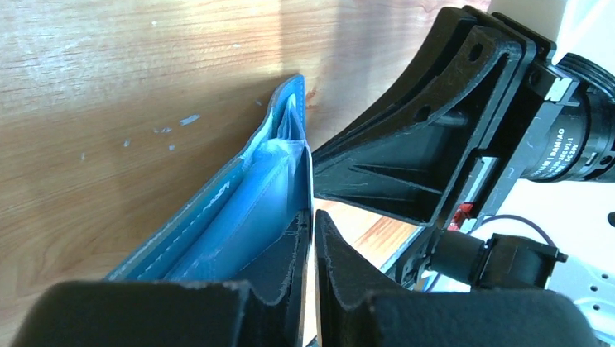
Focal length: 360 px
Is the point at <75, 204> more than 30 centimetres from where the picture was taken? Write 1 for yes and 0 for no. 0
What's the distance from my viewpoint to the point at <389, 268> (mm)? 399 millimetres
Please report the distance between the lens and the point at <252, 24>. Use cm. 15.5 centimetres
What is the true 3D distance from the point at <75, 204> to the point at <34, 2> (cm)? 6.1 centimetres
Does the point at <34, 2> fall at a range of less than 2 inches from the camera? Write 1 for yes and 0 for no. 0
